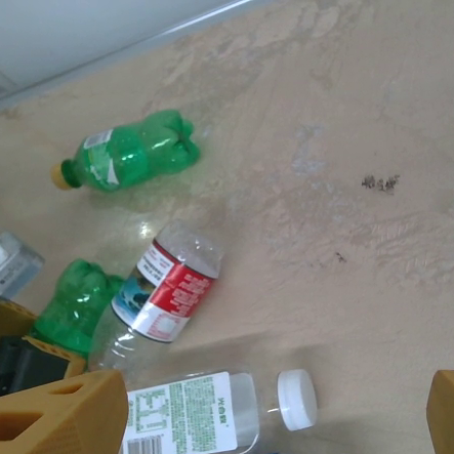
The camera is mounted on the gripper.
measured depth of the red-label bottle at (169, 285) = 12 in
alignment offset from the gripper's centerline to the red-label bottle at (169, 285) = 3 in to the left, 4 in down
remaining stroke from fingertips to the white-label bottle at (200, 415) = 5 in
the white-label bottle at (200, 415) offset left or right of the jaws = 2 in to the left
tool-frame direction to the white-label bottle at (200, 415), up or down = down
